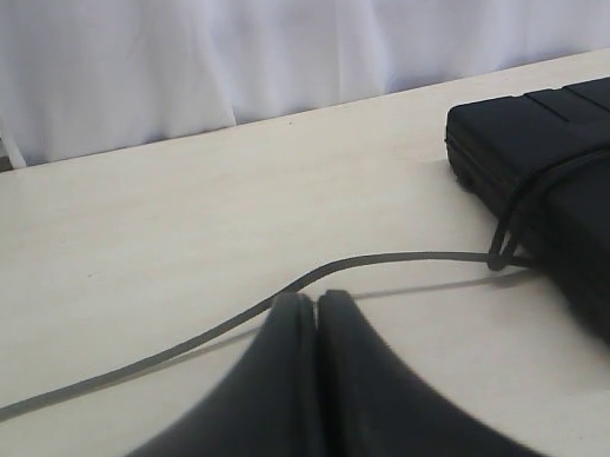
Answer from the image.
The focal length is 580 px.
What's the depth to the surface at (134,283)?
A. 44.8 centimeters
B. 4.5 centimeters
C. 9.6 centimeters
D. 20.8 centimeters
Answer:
A
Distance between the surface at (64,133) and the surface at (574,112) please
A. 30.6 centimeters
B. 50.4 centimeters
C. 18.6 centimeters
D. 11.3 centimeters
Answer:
B
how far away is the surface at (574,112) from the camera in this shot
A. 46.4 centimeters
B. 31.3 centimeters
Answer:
A
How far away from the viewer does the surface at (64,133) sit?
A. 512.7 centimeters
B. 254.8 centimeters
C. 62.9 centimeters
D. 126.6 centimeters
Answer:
C
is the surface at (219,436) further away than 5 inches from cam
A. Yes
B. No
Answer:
B
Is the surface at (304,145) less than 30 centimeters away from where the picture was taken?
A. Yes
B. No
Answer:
B
